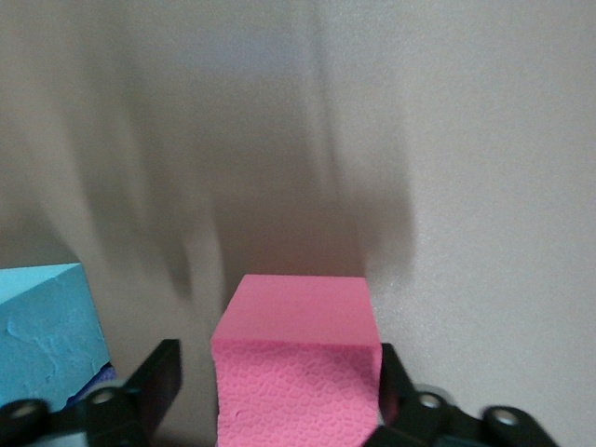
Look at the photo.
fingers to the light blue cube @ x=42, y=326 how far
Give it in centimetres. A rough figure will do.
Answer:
The light blue cube @ x=42, y=326 is 11 centimetres away.
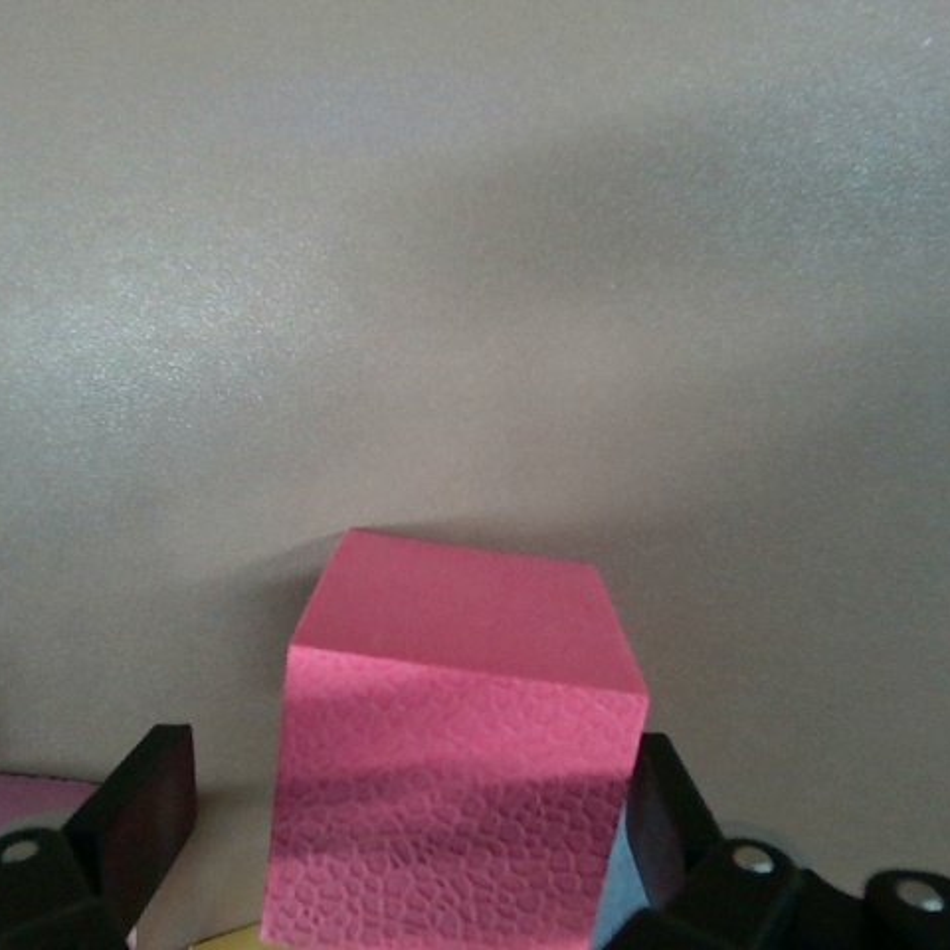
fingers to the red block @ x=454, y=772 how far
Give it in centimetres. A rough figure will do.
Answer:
The red block @ x=454, y=772 is 4 centimetres away.
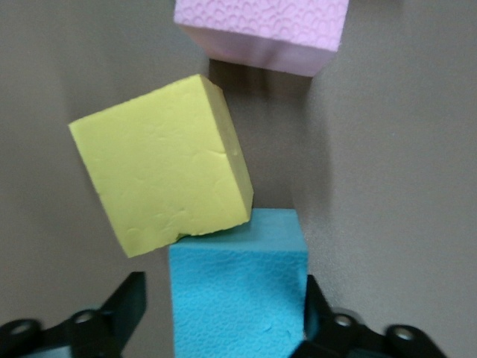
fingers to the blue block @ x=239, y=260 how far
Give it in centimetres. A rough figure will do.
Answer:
The blue block @ x=239, y=260 is 5 centimetres away.
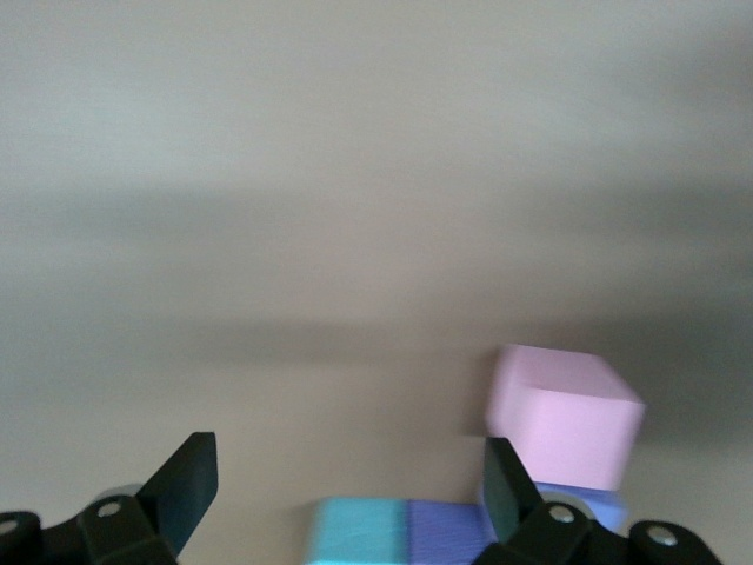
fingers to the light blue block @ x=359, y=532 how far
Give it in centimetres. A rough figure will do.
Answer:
The light blue block @ x=359, y=532 is 19 centimetres away.
